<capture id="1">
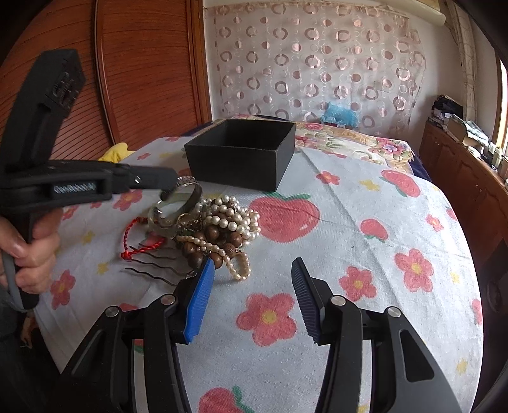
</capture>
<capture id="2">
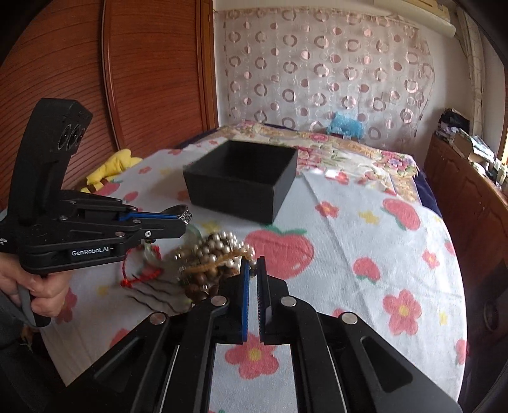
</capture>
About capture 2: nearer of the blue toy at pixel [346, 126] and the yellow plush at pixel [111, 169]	yellow plush
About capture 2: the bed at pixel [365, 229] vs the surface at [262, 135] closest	bed at pixel [365, 229]
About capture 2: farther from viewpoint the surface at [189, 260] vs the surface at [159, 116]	surface at [159, 116]
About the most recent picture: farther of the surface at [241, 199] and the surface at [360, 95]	surface at [360, 95]
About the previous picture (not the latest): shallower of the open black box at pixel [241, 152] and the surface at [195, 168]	open black box at pixel [241, 152]
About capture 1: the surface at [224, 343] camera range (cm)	12
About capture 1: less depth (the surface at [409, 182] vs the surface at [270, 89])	surface at [409, 182]
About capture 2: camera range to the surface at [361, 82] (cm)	136
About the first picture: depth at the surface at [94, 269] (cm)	16
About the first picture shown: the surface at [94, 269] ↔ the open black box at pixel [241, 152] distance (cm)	22
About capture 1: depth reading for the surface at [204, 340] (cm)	12
